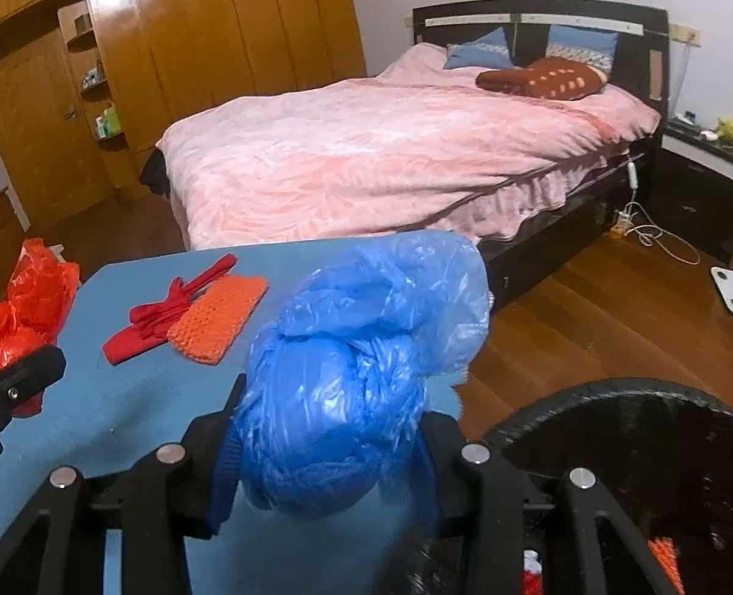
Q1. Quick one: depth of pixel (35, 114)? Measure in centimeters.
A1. 204.9

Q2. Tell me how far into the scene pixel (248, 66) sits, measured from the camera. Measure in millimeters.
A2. 2586

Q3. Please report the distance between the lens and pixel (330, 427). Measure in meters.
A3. 0.080

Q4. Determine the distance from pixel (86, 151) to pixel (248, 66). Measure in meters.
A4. 1.721

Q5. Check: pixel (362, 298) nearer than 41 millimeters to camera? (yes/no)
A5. No

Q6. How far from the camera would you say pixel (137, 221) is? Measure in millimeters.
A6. 2205

